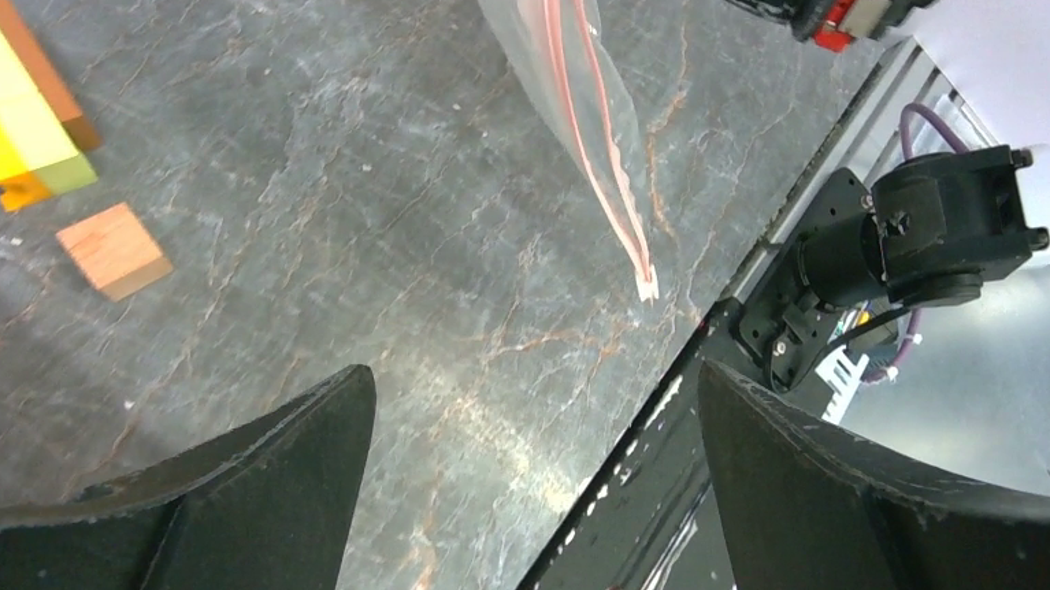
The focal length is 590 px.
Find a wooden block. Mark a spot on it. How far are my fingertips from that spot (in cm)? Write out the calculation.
Where the fingertips would meet: pixel (534, 378), depth ≈ 14.9 cm
Wooden block: pixel (114, 248), depth ≈ 25.9 cm
Ahead = object depth − fingertip depth = 25.9 − 14.9 = 11.0 cm
Right of the fingertips ≈ -18.7 cm
Down from the fingertips ≈ -4.3 cm
Straight-line distance = √(ahead² + right² + down²) = √(11.0² + (-18.7)² + (-4.3)²) = 22.1 cm
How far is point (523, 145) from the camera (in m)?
0.385
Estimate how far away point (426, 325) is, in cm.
33.7
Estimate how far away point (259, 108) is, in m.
0.324
